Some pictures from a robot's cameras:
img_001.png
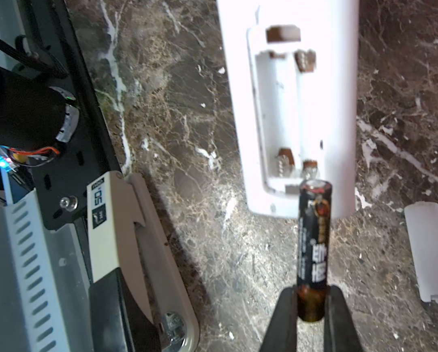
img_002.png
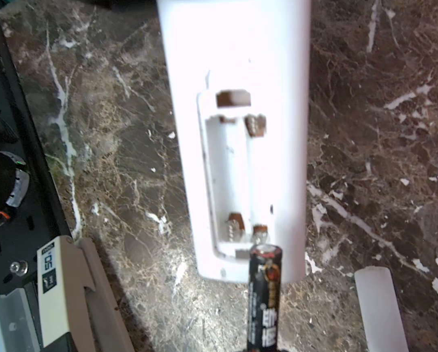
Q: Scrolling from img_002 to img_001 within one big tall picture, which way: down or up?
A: down
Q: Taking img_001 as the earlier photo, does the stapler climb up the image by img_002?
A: no
